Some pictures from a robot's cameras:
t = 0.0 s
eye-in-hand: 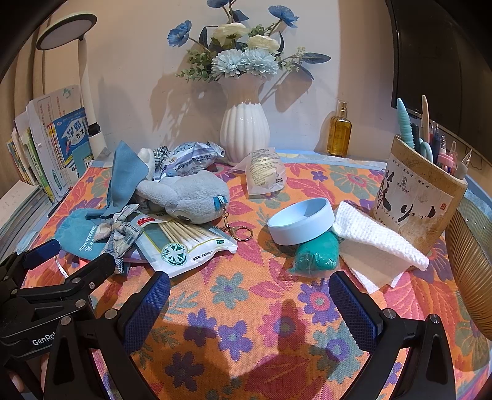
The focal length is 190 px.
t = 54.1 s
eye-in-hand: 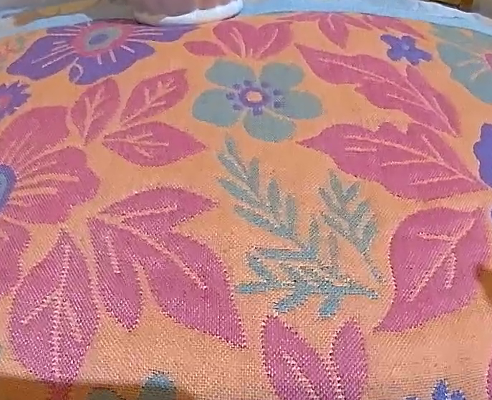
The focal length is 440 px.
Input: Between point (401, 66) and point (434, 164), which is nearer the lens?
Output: point (434, 164)
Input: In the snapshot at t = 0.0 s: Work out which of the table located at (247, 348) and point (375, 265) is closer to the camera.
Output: table located at (247, 348)
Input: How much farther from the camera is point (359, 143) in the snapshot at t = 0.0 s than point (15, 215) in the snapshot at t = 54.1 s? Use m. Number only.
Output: 0.246
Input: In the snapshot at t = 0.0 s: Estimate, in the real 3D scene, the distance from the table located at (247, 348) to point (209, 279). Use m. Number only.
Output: 0.071
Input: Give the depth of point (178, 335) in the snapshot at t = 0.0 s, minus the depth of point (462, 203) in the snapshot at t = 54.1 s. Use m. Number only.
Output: -0.034
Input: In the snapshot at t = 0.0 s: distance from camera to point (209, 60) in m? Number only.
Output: 0.256
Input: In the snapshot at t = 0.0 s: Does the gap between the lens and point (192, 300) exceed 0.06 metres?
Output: Yes.
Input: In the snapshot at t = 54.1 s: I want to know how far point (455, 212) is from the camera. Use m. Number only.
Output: 0.154
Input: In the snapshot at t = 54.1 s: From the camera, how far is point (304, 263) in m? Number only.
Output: 0.137
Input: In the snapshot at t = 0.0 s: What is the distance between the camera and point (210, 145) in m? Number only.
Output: 0.316
